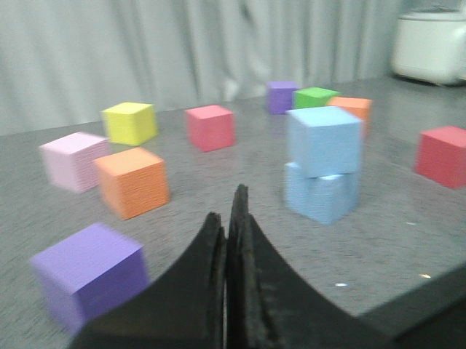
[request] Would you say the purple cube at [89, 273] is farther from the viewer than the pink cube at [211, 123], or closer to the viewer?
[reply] Closer.
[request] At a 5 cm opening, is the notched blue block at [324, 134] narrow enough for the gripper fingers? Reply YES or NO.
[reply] NO.
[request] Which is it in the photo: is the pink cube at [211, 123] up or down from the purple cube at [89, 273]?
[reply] Up.
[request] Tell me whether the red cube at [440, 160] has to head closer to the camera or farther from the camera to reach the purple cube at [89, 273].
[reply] Closer.
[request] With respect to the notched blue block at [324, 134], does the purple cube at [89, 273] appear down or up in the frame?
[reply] Down.
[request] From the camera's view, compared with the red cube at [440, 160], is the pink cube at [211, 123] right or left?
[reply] Left.
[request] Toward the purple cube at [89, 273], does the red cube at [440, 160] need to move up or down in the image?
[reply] Down.
